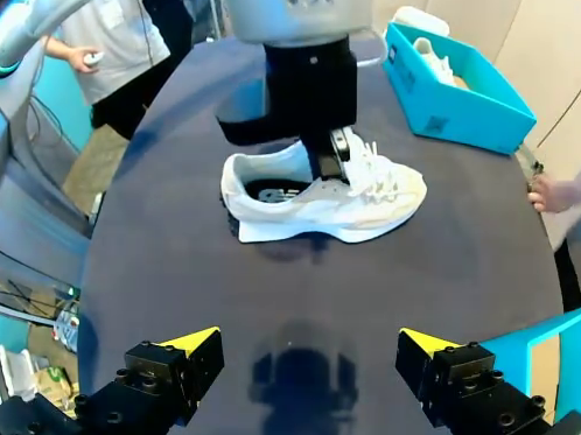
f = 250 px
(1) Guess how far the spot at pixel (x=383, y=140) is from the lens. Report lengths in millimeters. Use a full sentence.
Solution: The depth of the spot at pixel (x=383, y=140) is 434 millimetres.
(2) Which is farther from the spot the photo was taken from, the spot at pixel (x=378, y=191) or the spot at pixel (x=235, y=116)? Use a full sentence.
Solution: Comparing the spot at pixel (x=235, y=116) and the spot at pixel (x=378, y=191), the more distant object is the spot at pixel (x=378, y=191).
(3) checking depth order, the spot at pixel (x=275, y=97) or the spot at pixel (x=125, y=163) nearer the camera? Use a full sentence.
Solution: Weighing the spot at pixel (x=275, y=97) against the spot at pixel (x=125, y=163) for camera distance, the nearer is the spot at pixel (x=275, y=97).
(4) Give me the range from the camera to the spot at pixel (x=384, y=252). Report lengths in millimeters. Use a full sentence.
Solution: Relative to the camera, the spot at pixel (x=384, y=252) sits at a depth of 332 millimetres.
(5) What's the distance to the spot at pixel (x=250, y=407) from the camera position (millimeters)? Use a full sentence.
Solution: In camera coordinates, the spot at pixel (x=250, y=407) has a depth of 243 millimetres.
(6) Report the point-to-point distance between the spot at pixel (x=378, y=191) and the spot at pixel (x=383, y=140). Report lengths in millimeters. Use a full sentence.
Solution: The 3D distance between the spot at pixel (x=378, y=191) and the spot at pixel (x=383, y=140) comes to 201 millimetres.
